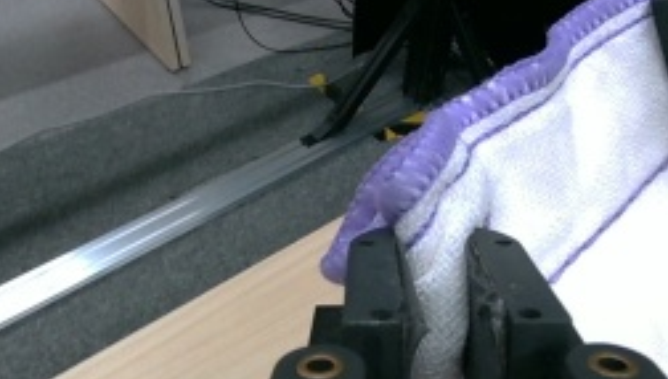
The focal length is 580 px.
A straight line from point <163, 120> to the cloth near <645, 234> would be 1.41m long.
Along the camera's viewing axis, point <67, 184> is 1.29m out.
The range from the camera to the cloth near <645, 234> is 0.14m.
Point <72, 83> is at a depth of 1.54m.
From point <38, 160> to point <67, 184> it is 0.11m.
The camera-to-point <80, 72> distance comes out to 1.58m.
